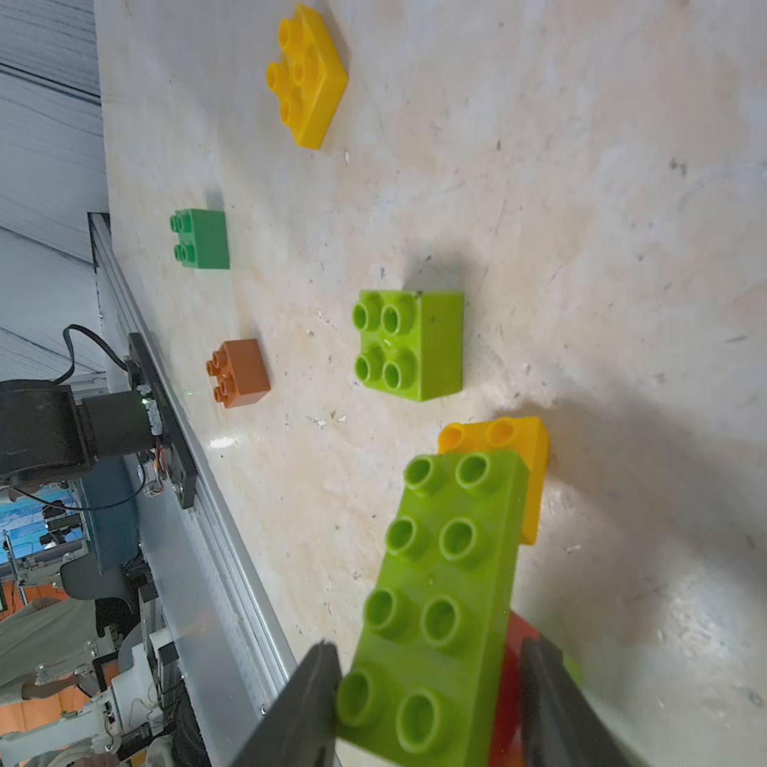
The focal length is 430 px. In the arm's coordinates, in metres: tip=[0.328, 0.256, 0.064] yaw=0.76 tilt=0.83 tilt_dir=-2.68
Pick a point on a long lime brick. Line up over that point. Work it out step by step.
Long lime brick: pixel (444, 598)
Where the gripper would land: (435, 653)
Offset right in the picture: about 0.005 m
Offset up in the picture: about 0.016 m
Picture right, in the arm's axes = (cos(yaw), sin(yaw)) = (cos(0.76), sin(0.76)) = (0.725, 0.689)
Picture up, in the arm's axes = (-sin(yaw), cos(yaw)) = (-0.689, 0.725)
Move = offset right * picture right + offset up * picture up = 0.005 * (0.725, 0.689) + 0.016 * (-0.689, 0.725) = (-0.007, 0.015) m
New position = tip + move = (0.328, 0.256) + (-0.007, 0.015) = (0.321, 0.271) m
Distance to move = sqrt((-0.007)^2 + 0.015^2) = 0.017 m
Lined up to begin with (within 0.02 m)? 0.017 < 0.02, so yes
